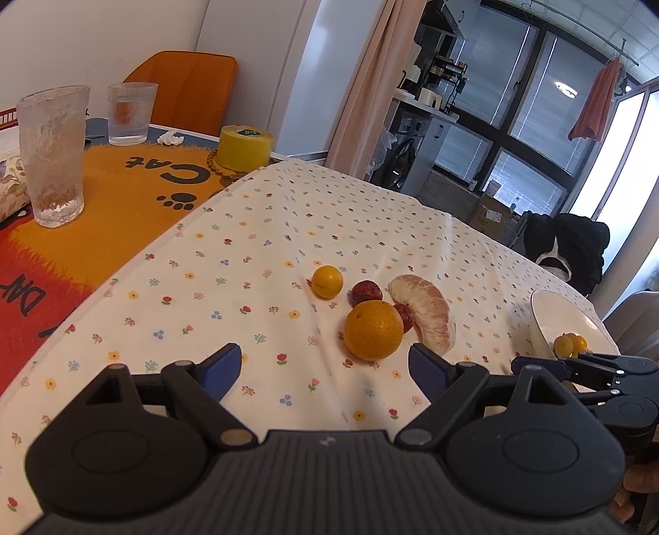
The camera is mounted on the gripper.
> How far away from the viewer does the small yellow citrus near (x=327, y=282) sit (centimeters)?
Around 24 cm.
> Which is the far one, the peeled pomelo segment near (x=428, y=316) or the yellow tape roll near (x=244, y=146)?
The yellow tape roll, I'd say.
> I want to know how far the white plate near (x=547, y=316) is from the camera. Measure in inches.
12 in from the camera.
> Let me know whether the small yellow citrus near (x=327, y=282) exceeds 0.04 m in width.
No.
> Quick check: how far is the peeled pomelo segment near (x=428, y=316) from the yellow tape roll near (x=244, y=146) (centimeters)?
approx 32 cm
